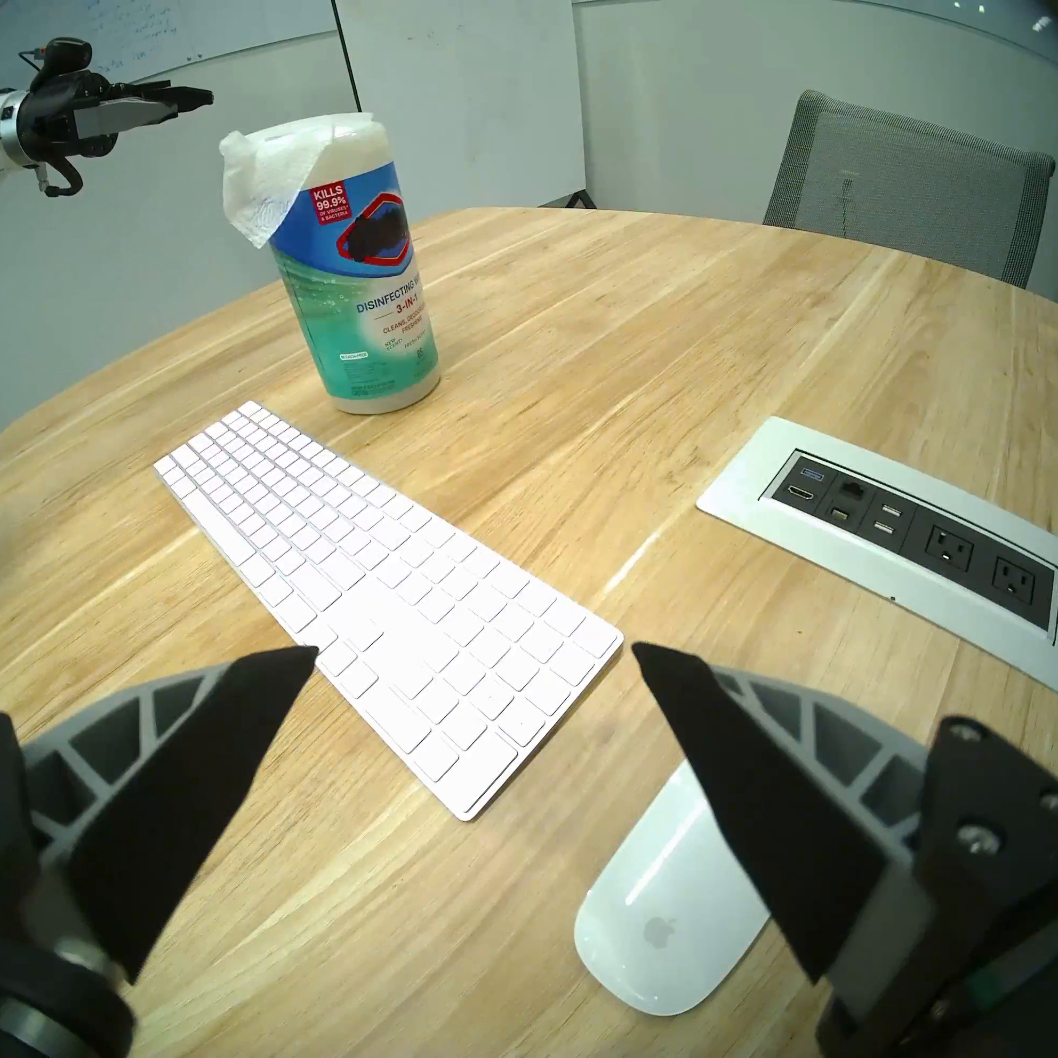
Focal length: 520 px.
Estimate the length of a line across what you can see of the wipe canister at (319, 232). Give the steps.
Real size ≈ 21.8 cm
Opposite edges: (295, 122), (360, 412)
Size in the image = √((360 − 295)² + (412 − 122)²) = 297 px
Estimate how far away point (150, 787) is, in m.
0.063
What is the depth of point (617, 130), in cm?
229.9
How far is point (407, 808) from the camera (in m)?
0.217
